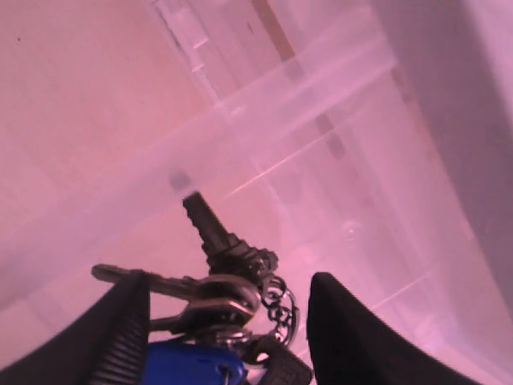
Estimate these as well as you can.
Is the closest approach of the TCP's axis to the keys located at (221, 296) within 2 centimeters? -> Yes
